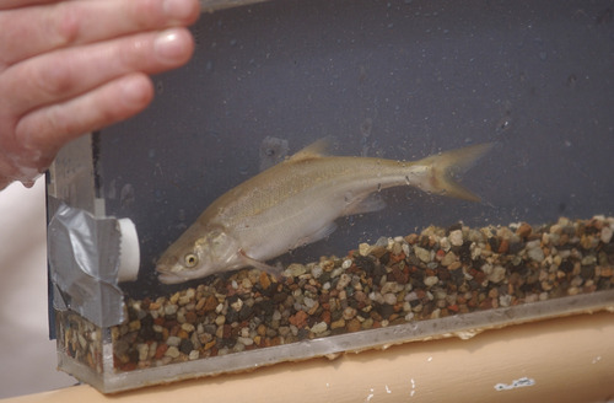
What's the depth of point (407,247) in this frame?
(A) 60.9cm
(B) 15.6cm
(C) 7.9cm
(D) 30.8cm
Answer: A
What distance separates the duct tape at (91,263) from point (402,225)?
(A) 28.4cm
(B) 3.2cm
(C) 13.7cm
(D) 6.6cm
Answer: C
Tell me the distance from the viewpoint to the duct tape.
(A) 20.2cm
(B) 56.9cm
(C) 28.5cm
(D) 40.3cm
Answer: B
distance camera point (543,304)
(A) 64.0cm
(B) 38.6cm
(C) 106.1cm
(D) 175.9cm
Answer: A
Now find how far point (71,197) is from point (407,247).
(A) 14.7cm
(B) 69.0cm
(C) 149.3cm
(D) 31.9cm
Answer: A
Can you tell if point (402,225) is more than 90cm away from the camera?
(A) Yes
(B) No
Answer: B
